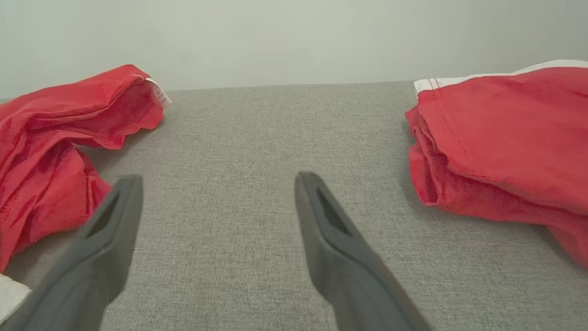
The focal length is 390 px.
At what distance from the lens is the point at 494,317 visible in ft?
0.65

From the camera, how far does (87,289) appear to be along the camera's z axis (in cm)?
6.6

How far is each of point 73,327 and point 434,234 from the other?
21.8 cm

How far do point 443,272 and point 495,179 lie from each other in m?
0.06

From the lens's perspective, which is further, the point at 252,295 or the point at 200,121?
the point at 200,121

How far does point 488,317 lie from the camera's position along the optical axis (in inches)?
7.75

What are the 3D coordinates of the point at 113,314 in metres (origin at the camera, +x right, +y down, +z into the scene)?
(-0.092, 0.077, 0.182)

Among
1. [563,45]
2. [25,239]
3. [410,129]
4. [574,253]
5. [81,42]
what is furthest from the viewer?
[563,45]

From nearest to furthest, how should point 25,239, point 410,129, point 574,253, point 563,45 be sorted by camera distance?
point 25,239 < point 574,253 < point 410,129 < point 563,45

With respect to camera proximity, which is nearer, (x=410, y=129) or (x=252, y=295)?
(x=252, y=295)

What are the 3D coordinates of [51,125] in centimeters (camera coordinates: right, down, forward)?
(-16.5, -2.8, 23.9)

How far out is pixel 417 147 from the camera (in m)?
0.27

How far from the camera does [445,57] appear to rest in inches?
24.49

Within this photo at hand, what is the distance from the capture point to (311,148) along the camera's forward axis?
0.32 metres

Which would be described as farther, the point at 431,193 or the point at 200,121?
the point at 200,121

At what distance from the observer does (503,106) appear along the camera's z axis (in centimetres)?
28.5

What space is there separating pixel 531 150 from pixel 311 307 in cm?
16.0

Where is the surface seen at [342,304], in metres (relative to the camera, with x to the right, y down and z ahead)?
(0.010, 0.028, 0.079)

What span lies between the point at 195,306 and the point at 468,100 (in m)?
0.24

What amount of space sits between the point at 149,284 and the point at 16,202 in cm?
9.1

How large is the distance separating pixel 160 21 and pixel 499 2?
1.611ft

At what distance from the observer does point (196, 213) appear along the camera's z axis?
0.800ft

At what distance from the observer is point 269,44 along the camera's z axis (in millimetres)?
589
